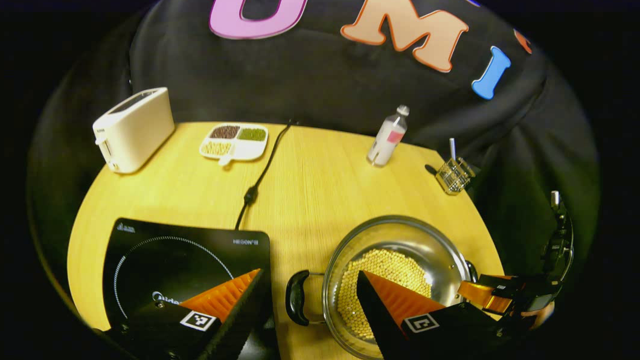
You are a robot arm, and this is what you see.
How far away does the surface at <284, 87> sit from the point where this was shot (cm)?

44.1

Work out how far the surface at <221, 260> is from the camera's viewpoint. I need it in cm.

18.1

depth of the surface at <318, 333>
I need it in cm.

17.4

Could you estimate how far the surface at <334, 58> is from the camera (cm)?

38.2

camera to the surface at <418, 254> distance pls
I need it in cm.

27.2

